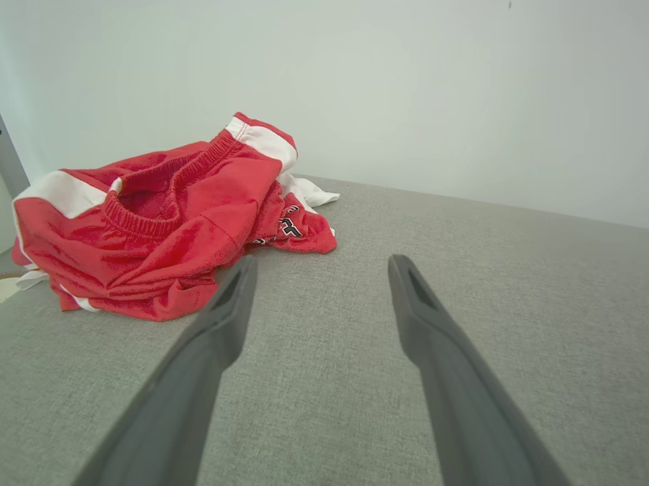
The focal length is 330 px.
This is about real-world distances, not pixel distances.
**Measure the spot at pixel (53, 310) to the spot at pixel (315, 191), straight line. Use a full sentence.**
A string stretched from the spot at pixel (53, 310) to the spot at pixel (315, 191) would measure 28.2 centimeters.

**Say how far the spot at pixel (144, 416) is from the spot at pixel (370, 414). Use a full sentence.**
The direct distance between the spot at pixel (144, 416) and the spot at pixel (370, 414) works out to 16.0 centimeters.

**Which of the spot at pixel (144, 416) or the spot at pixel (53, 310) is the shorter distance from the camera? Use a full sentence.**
Between the spot at pixel (144, 416) and the spot at pixel (53, 310), the lens is nearest to the spot at pixel (144, 416).

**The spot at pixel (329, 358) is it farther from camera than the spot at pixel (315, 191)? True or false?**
False

